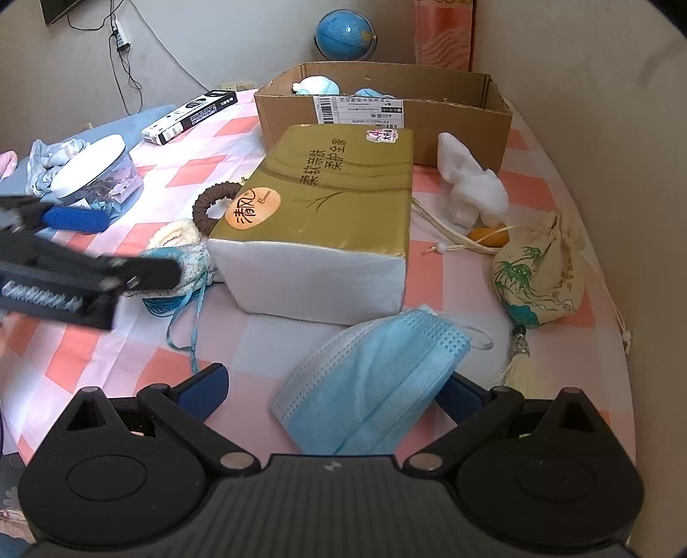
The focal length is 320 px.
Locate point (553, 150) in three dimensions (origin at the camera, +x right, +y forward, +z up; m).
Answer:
(0.250, 0.270, 0.162)

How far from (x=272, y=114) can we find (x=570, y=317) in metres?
0.288

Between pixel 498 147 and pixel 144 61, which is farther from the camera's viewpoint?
pixel 144 61

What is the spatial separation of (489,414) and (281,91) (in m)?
0.337

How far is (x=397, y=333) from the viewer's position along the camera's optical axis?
0.122 meters

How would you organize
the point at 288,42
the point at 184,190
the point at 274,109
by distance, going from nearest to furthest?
1. the point at 274,109
2. the point at 184,190
3. the point at 288,42

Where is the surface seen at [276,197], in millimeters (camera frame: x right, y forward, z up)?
(-29, 156, 49)

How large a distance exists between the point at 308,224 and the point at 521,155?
281mm

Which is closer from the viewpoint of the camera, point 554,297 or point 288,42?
point 554,297

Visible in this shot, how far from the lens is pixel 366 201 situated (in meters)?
0.149

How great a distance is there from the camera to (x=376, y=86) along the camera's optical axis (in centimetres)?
31.8

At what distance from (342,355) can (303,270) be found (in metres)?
0.045

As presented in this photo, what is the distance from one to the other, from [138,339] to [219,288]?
0.221ft

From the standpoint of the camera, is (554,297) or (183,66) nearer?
(554,297)

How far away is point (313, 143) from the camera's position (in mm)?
189

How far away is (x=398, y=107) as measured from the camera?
0.223 meters

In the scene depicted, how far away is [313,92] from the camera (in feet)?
0.995

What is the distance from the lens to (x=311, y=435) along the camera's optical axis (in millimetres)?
115

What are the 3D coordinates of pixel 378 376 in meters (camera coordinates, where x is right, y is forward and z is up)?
(0.017, 0.114, -0.030)

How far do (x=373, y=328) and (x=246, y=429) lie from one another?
8.2 cm

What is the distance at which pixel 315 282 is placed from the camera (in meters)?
0.151

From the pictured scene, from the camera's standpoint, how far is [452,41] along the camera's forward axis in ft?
1.923

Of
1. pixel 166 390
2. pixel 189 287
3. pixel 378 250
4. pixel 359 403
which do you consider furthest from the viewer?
pixel 189 287
